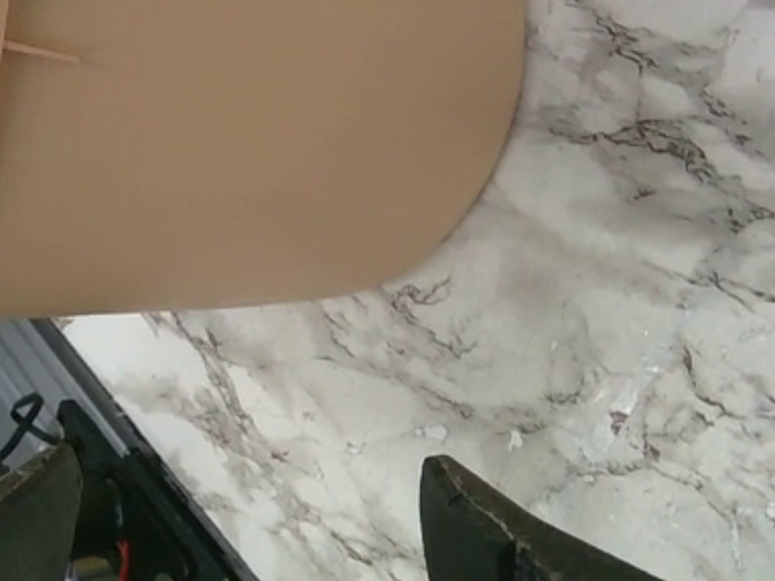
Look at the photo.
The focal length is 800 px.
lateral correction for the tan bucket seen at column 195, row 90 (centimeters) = left 1.6
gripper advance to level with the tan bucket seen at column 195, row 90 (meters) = 0.117
